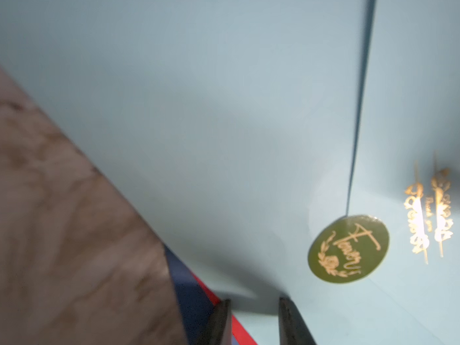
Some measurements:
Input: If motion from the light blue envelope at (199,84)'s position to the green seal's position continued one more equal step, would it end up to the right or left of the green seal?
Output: Right
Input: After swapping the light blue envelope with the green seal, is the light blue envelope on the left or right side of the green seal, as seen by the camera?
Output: Right
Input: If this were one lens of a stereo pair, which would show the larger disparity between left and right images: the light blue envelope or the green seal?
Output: The light blue envelope
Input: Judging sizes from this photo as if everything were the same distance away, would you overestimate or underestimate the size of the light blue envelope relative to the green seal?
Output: Overestimate
